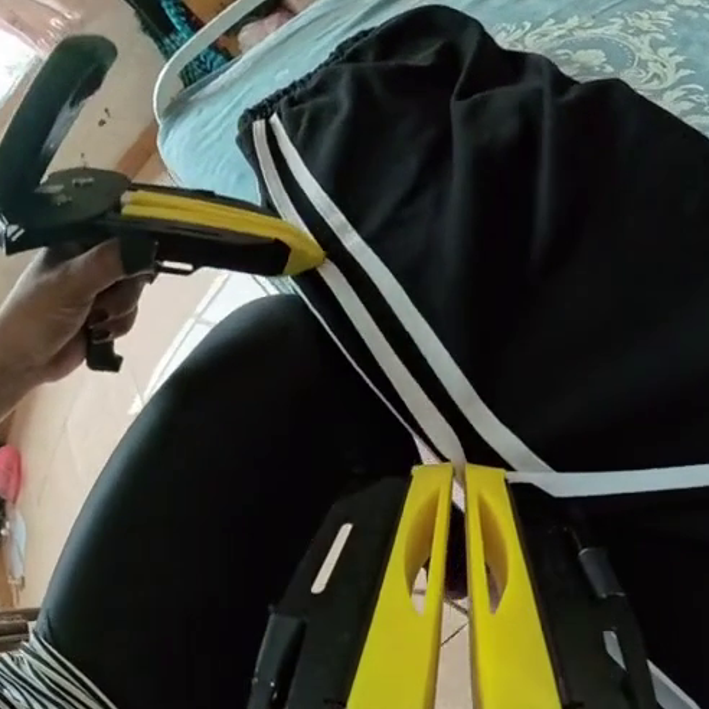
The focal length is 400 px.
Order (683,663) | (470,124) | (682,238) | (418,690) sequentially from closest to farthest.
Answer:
1. (418,690)
2. (683,663)
3. (682,238)
4. (470,124)

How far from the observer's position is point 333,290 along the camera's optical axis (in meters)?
0.246

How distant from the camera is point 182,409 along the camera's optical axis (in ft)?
0.752

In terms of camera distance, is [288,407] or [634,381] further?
[288,407]

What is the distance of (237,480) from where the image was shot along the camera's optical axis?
8.66 inches

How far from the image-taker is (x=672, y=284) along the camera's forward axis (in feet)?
0.517

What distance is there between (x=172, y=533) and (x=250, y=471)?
5.5cm

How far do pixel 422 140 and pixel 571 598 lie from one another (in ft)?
0.884

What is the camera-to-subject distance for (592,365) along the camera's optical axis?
0.553 feet

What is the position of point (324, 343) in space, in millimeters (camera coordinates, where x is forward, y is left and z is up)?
(263, 19, 7)

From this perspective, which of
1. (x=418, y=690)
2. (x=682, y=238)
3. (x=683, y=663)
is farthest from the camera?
(x=682, y=238)

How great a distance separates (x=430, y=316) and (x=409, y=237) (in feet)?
0.165

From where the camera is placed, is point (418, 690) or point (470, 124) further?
point (470, 124)

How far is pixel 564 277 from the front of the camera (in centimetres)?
19.0

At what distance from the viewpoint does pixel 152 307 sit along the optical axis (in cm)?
146.9

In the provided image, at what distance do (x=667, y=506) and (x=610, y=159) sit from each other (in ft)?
0.599

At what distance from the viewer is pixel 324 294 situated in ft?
0.827

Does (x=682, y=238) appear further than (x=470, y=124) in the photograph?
No

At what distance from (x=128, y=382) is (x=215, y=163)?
3.826 ft

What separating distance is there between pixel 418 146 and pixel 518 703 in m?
0.284

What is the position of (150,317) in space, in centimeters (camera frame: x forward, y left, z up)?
(146.8, 75.2, 17.0)

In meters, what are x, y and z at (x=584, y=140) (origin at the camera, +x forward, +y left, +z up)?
(0.192, -0.114, 0.127)

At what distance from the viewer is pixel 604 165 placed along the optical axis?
186 mm
